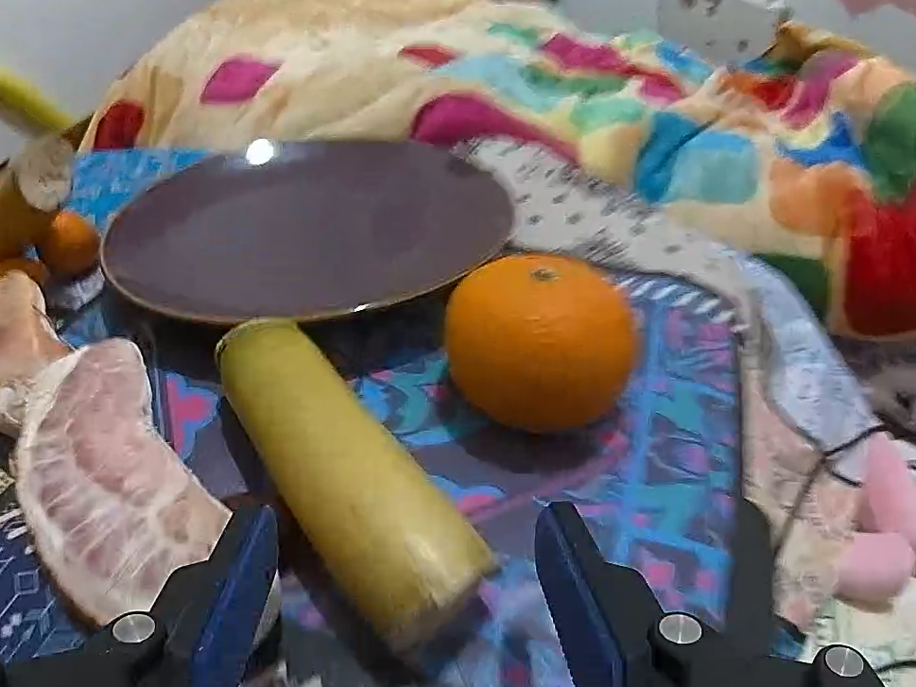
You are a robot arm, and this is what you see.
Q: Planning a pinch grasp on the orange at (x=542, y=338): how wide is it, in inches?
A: approx. 2.3 inches
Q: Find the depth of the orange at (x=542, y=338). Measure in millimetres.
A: approx. 163 millimetres
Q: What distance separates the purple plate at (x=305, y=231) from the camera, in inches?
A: approx. 10.8 inches
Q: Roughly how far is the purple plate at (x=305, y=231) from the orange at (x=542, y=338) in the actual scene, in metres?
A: approx. 0.153 metres
